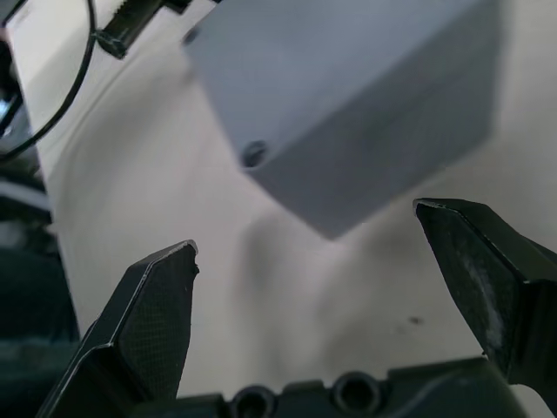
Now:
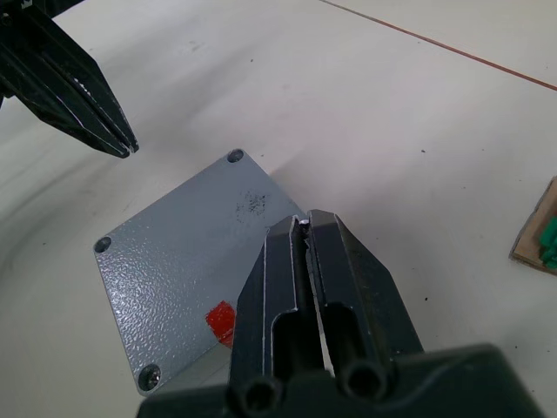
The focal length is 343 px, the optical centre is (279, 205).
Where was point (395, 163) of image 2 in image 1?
out of view
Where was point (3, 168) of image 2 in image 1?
[102, 84]
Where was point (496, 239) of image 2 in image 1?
out of view
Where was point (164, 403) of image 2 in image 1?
on the gripper
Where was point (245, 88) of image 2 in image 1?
out of view
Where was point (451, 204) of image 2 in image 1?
out of view
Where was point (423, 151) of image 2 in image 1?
out of view
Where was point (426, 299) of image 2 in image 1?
out of view
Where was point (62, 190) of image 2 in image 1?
[164, 84]
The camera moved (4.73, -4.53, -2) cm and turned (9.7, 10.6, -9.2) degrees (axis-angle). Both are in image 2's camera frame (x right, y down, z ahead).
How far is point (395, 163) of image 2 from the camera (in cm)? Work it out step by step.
In image 1: out of view, so can't triangulate
Depth ≈ 19.4 cm
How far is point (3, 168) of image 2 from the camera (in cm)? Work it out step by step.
In image 1: (102, 84)
Lens distortion: small
Corrected for the turn = (102, 84) rotated by (-9.7, -10.6, 9.2) degrees = (45, 103)
Parallax in y = 103 − 168 = -65 px
Pixels from centre = 103 − 205 = -102 px
Depth = (focal length × move down − pixels from centre × move ahead) / parallax = (343 × (-4.53) − (-102) × (-2)) / (-65) = (-1553.79 − 204) / (-65) = -1757.79 / (-65) = 27.0 cm
